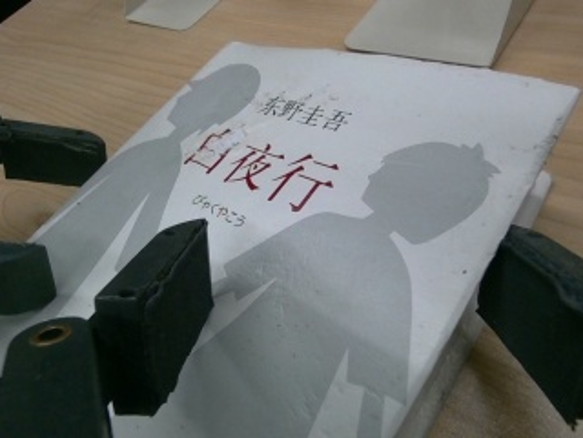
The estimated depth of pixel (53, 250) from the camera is 5 inches.
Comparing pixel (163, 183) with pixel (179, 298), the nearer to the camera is pixel (179, 298).
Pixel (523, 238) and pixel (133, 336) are 3 inches apart.
